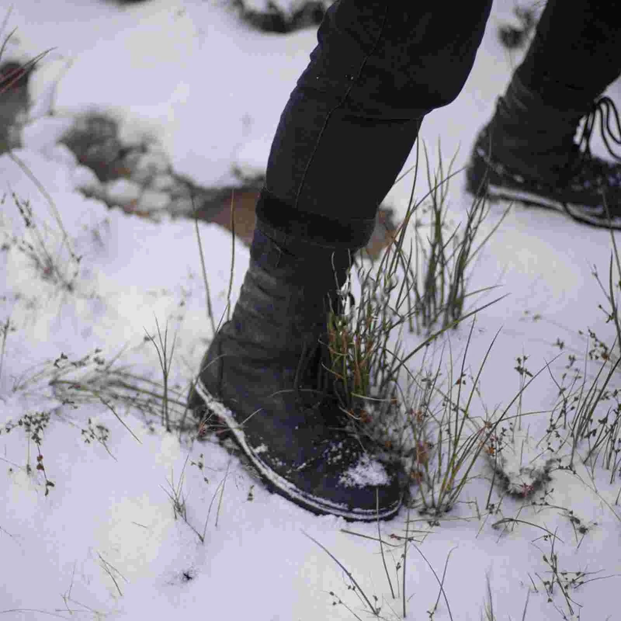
Say the depth of the boot sole at (280, 481). Roughly is fine. Reply in plain English.
Answer:
Depth: 90 centimeters.
Longest visible extent of the black boot at (290, 388)? Roughly is fine. Reply in plain English.
Answer:
Roughly 30 centimeters.
Can you tell how far the black boot at (290, 388) is from the camera? Roughly is fine. Reply in plain English.
Answer:
About 92 centimeters from the camera.
